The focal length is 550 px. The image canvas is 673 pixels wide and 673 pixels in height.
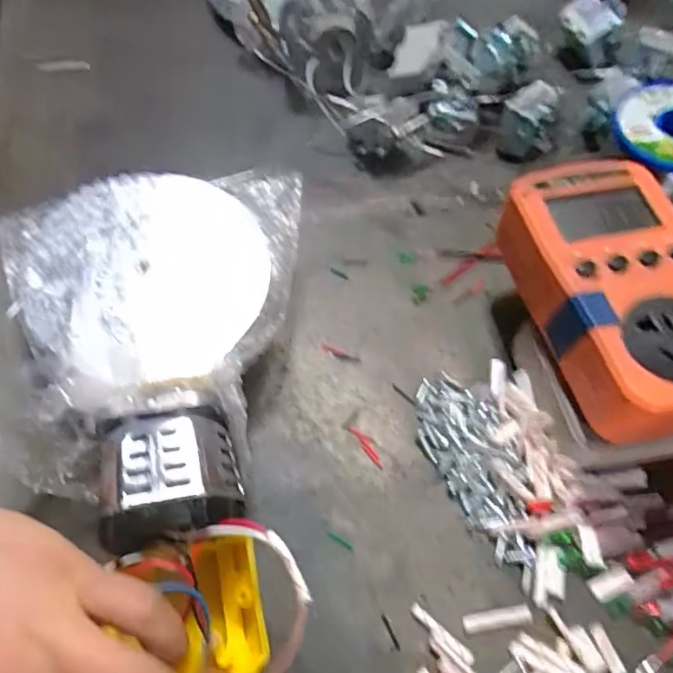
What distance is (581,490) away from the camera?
0.824 feet

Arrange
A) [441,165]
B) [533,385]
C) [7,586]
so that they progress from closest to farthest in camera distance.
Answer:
[7,586] → [533,385] → [441,165]

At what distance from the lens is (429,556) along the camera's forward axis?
23.8cm

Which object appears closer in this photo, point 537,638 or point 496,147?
point 537,638

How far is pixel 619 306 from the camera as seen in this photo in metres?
0.239

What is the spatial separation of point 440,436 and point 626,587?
10.0cm

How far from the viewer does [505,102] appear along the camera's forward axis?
0.373 meters

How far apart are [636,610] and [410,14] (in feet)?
1.294

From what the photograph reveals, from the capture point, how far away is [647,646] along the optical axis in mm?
221

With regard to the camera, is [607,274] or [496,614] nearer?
[496,614]

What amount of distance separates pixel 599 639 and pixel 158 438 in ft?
0.651

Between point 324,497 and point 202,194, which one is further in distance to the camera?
point 202,194

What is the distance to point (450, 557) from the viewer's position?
23.8 cm

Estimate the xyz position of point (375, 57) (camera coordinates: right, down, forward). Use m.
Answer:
(0.025, -0.195, 0.439)

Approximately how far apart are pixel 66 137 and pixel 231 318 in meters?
0.230

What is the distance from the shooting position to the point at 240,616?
0.207 m

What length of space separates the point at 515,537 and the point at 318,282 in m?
0.173

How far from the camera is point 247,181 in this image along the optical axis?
30.0 centimetres

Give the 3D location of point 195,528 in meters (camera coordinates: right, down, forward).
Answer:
(-0.053, 0.072, 0.194)

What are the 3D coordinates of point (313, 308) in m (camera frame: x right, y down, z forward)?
(-0.014, -0.014, 0.319)

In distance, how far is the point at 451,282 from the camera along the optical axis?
329 millimetres

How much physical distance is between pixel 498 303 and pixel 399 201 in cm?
9.3

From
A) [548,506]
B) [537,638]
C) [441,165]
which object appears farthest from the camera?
[441,165]
